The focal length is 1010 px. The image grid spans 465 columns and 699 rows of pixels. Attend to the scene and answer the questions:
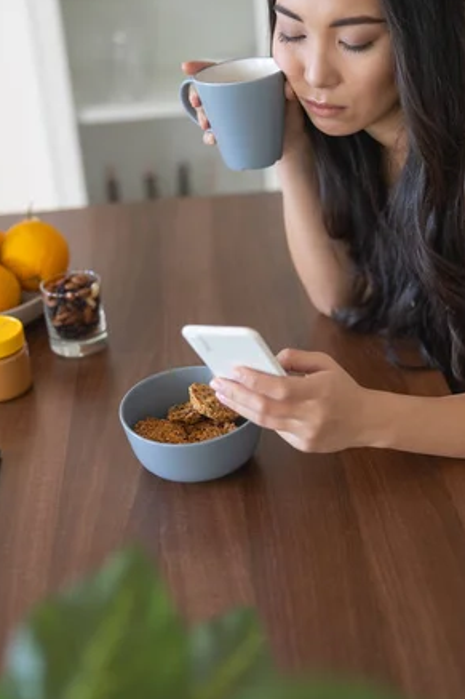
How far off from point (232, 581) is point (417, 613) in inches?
5.8

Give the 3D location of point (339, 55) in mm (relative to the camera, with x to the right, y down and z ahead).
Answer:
(114, -314, 1064)

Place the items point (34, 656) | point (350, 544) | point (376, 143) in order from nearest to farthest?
point (34, 656)
point (350, 544)
point (376, 143)

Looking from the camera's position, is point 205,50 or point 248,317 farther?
point 205,50

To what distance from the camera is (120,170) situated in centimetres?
302

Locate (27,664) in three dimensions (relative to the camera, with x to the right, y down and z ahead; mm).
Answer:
(-73, 112, 367)

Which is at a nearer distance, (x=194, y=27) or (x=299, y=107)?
(x=299, y=107)

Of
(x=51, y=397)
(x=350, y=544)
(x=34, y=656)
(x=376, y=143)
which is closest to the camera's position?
(x=34, y=656)

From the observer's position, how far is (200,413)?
0.97 m

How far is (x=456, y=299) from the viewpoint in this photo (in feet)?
3.92

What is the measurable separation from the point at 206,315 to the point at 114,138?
6.07 ft

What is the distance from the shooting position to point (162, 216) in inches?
61.7

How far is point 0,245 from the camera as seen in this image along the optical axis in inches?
50.3

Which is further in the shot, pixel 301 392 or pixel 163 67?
pixel 163 67

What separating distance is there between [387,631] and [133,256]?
0.81 metres

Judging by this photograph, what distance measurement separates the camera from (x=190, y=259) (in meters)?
1.41

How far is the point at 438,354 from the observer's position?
1.18 meters

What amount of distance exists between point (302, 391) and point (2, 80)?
2144 millimetres

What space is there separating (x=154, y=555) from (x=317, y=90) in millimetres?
543

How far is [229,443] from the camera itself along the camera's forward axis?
2.98 ft

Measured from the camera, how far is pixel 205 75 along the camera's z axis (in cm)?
121

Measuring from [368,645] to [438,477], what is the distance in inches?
8.9

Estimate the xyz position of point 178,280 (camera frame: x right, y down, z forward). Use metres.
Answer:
(-0.07, -0.09, 1.35)
